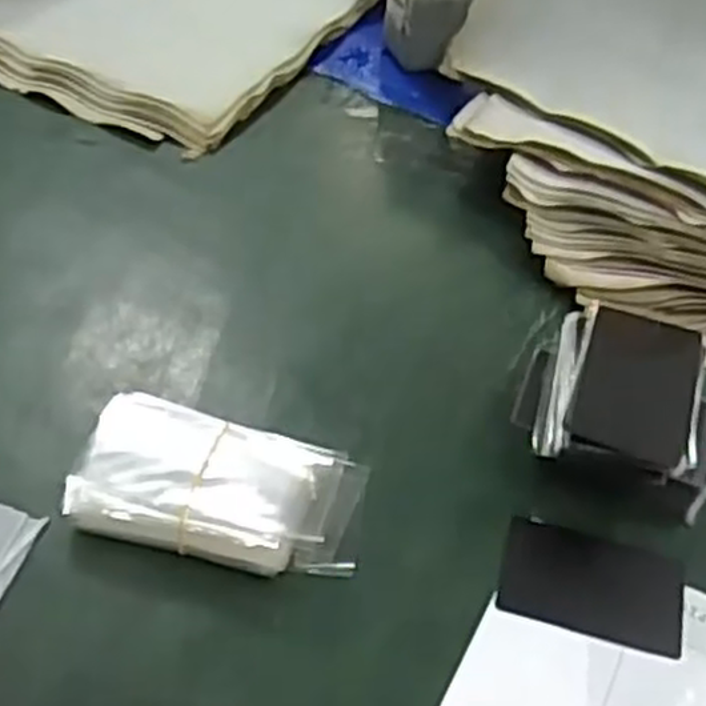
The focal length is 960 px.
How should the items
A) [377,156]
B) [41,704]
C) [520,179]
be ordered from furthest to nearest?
[377,156], [520,179], [41,704]

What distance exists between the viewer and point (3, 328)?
1.696 ft

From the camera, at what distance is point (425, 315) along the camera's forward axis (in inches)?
21.40

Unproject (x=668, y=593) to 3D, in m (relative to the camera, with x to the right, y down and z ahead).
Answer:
(0.147, 0.112, 0.443)

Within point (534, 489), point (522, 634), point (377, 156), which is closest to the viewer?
point (522, 634)

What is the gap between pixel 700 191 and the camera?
0.590 metres

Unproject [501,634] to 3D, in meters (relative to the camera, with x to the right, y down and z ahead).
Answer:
(0.066, 0.124, 0.422)

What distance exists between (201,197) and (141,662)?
0.313 meters

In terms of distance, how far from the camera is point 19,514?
447mm

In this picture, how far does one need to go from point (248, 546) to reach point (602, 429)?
186 millimetres

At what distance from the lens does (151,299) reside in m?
0.538

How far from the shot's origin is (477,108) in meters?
0.646

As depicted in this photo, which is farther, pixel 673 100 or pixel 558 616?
pixel 673 100

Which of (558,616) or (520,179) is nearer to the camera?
(558,616)

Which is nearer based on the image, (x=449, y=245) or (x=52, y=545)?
(x=52, y=545)

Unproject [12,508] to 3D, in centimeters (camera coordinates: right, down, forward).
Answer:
(-15.6, 7.1, 44.9)

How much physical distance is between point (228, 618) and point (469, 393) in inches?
6.94

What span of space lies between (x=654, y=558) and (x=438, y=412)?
0.127 metres

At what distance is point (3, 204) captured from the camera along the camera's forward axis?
0.592 meters

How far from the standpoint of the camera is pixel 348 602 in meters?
0.421

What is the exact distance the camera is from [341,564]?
42.9 centimetres

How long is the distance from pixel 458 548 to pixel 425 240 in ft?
0.726

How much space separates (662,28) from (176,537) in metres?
0.455
